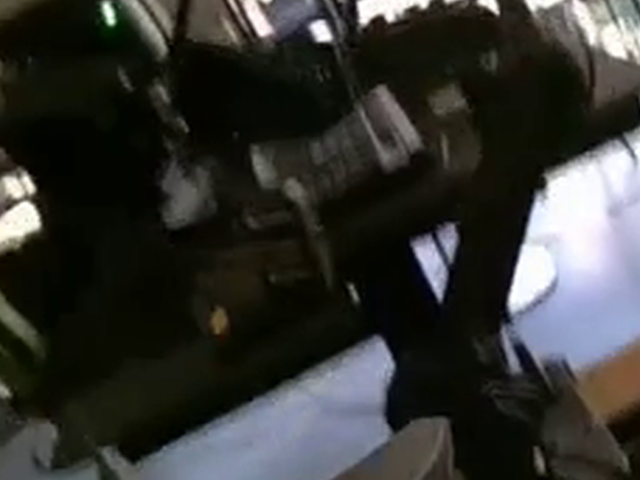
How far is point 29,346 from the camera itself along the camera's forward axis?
0.381 meters

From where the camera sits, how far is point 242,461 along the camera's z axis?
2843 mm

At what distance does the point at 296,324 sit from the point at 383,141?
233 mm

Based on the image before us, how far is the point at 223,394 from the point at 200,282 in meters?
0.622

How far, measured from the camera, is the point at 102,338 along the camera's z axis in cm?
39.8

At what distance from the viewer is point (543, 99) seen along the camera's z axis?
661 mm

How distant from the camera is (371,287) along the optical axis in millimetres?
1014

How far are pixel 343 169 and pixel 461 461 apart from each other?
48.6cm

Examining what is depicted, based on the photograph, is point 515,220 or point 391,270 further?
point 391,270

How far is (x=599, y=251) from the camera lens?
2.814m

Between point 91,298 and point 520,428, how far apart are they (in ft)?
1.130

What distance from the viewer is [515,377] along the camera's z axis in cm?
71.6

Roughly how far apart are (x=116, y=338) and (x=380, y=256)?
2.001 feet

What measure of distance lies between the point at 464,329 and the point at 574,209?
104.71 inches

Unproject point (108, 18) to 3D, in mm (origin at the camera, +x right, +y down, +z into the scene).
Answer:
(-92, -100, 462)

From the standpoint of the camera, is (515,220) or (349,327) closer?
(515,220)

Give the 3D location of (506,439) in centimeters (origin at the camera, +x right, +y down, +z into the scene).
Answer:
(13.1, 14.1, 63.2)

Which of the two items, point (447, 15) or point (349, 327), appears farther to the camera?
point (349, 327)

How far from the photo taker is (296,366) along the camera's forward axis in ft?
3.338

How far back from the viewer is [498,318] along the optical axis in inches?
25.57

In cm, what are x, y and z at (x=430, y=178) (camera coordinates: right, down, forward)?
(12.1, -6.7, 99.2)
